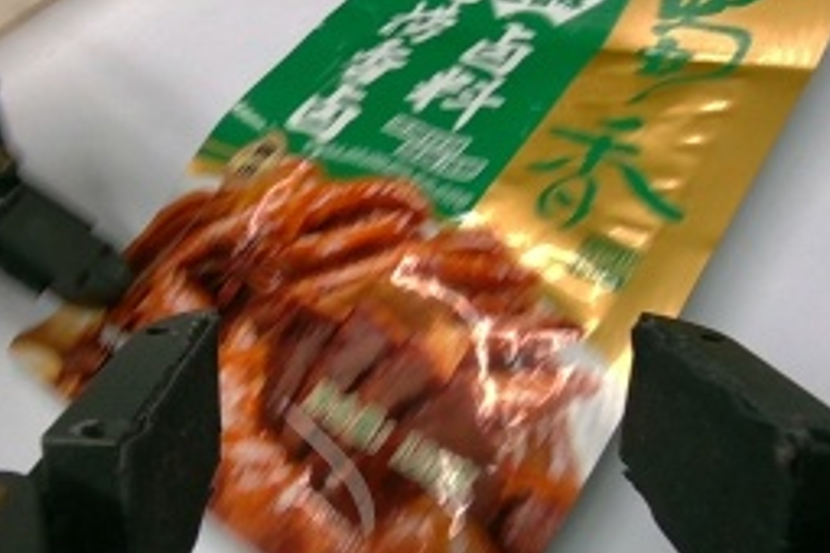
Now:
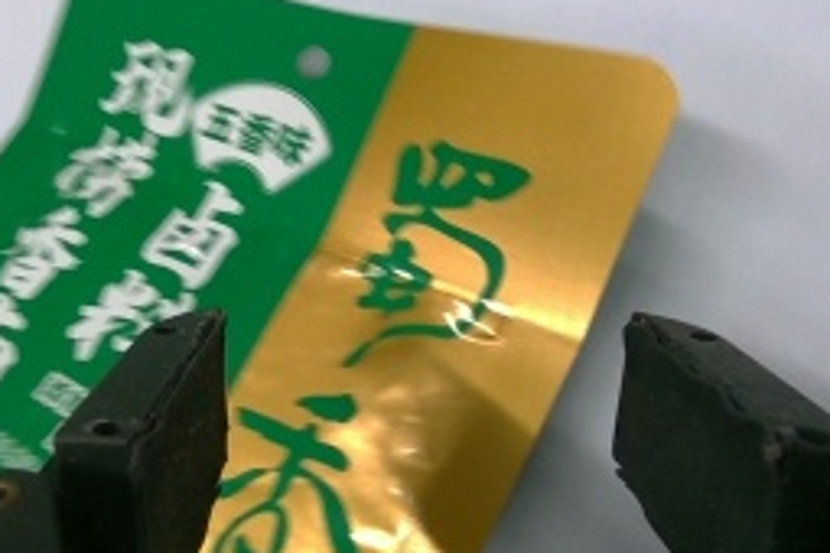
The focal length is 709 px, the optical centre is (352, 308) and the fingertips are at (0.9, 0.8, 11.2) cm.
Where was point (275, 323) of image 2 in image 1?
[571, 86]
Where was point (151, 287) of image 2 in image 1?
[469, 74]
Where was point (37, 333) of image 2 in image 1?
[376, 100]
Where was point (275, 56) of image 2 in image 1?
out of view
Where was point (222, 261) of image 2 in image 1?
[524, 60]
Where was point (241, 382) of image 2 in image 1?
[548, 116]
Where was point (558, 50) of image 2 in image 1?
out of view
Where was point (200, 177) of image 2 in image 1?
[499, 22]
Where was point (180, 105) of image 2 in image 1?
out of view
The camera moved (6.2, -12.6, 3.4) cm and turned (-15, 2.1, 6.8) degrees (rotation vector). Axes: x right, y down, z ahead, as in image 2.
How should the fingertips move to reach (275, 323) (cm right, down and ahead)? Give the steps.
Same point in image 1: (571, 86)
Lens distortion: small
With the camera's turn undone = (571, 86) rotated by (15, -2.1, -6.8) degrees = (527, -165)
Shift in y = -165 − 323 = -488 px
Pixels from centre = -165 − 308 = -473 px
Depth = (focal length × move down − pixels from centre × move ahead) / shift = (709 × (-12.6) − (-473) × 3.4) / (-488) = (-8933.4 − (-1608.2)) / (-488) = -7325.2 / (-488) = 15.0 cm
Right of the camera = (x − centre x) × depth / focal length = (275 − 352) × 15.0 / 709 = -1.6 cm
Down from the camera = (y − centre y) × depth / focal length = (323 − 308) × 15.0 / 709 = 0.3 cm
Offset = (right, down, depth) − fingertips = (-1.6, 0.3, 15.0) − (0.9, 0.8, 11.2) = (-2.5, -0.5, 3.8) cm
Between the fingers? no
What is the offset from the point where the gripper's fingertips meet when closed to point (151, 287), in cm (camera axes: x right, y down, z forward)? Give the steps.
Same point in image 1: (469, 74)
Lens distortion: small
With the camera's turn undone = (469, 74) rotated by (15, -2.1, -6.8) degrees = (412, -168)
Shift in y = -168 − 287 = -455 px
Pixels from centre = -168 − 308 = -476 px
Depth = (focal length × move down − pixels from centre × move ahead) / shift = (709 × (-12.6) − (-476) × 3.4) / (-455) = (-8933.4 − (-1618.4)) / (-455) = -7315 / (-455) = 16.1 cm
Right of the camera = (x − centre x) × depth / focal length = (151 − 352) × 16.1 / 709 = -4.6 cm
Down from the camera = (y − centre y) × depth / focal length = (287 − 308) × 16.1 / 709 = -0.5 cm
Offset = (right, down, depth) − fingertips = (-4.6, -0.5, 16.1) − (0.9, 0.8, 11.2) = (-5.5, -1.3, 4.9) cm
Between the fingers? no
